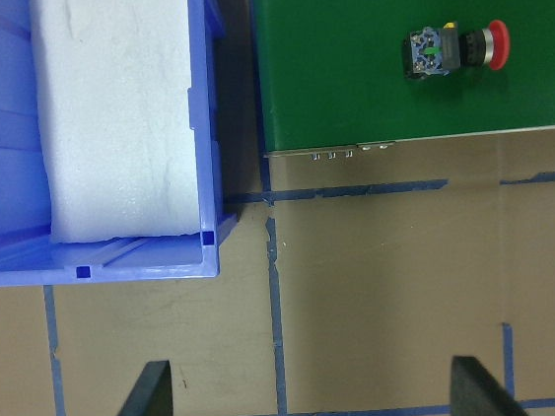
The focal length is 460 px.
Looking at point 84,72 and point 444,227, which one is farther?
point 444,227

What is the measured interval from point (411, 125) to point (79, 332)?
397mm

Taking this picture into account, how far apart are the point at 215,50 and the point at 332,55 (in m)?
0.134

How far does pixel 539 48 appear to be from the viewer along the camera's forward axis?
391mm

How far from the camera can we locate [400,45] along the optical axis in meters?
0.390

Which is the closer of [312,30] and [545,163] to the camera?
[312,30]

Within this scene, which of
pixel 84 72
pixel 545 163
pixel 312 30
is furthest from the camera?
pixel 545 163

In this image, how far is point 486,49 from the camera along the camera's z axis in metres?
0.371

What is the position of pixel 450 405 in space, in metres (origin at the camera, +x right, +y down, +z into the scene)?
(0.055, 0.063, 0.147)

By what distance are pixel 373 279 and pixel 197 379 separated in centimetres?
21.5

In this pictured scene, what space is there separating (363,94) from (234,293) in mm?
239

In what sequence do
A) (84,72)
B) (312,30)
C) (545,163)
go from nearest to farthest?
1. (312,30)
2. (84,72)
3. (545,163)

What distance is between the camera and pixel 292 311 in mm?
482

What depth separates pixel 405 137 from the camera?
0.396m

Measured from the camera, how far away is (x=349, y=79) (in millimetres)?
393

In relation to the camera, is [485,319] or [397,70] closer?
[397,70]

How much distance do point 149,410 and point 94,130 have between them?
0.365 meters

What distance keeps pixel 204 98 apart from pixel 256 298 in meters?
0.234

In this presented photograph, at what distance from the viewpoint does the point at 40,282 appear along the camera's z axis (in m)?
0.339

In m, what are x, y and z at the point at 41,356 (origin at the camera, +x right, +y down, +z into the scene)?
(-0.254, 0.160, 0.489)

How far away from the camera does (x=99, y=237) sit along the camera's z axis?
0.443 meters

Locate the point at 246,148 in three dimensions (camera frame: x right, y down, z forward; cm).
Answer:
(-3.1, -6.1, 46.9)

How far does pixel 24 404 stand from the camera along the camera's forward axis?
0.494 meters
